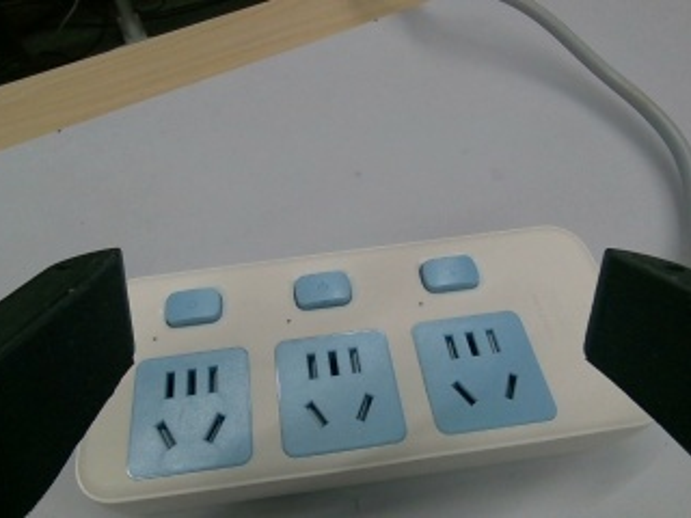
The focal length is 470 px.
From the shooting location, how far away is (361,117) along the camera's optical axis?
0.805 feet

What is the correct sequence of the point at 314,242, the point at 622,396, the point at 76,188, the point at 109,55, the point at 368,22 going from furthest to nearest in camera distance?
the point at 109,55 → the point at 368,22 → the point at 76,188 → the point at 314,242 → the point at 622,396

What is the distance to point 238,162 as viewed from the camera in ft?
0.750

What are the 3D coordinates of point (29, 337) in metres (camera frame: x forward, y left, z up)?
(0.062, 0.043, -0.011)

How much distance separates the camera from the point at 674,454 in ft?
0.499

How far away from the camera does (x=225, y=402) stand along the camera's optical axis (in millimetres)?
133

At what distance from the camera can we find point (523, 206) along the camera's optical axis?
21.0 cm

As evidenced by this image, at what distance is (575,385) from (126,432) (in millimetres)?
127

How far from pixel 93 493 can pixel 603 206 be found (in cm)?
21.8

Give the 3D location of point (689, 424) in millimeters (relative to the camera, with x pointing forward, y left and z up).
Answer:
(76, -54, -26)

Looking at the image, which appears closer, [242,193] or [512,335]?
[512,335]

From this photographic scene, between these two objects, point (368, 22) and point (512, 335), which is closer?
point (512, 335)

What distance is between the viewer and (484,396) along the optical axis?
0.133 metres

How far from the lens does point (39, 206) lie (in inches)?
8.46

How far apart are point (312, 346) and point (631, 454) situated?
4.24 inches

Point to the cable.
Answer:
(668, 134)

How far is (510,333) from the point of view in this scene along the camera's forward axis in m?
0.144

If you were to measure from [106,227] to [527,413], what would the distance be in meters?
0.185
